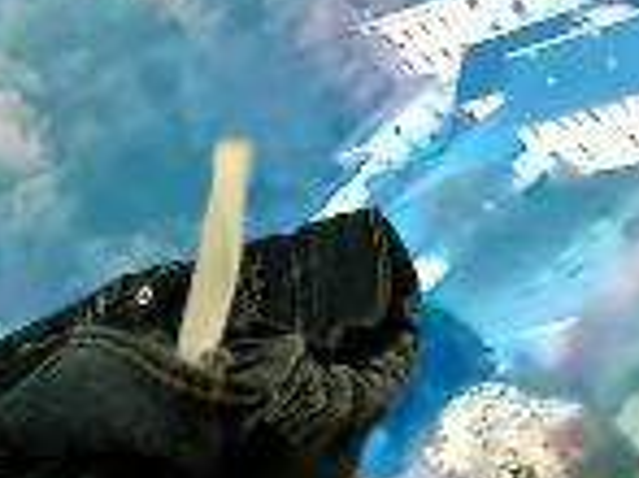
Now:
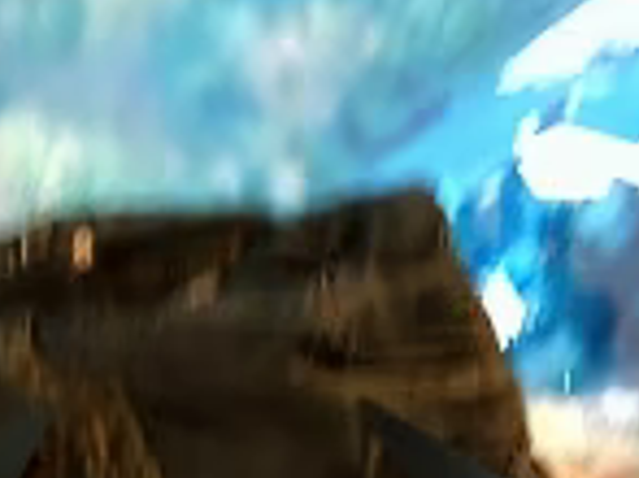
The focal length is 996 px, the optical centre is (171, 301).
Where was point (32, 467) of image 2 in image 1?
on the gripper
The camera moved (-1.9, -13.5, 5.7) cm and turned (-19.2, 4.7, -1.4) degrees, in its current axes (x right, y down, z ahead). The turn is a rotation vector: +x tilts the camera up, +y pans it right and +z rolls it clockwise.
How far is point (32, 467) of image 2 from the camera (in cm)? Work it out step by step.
Same point in image 1: it moves with the camera, so can't triangulate
Depth by eye ~ 14.4 cm
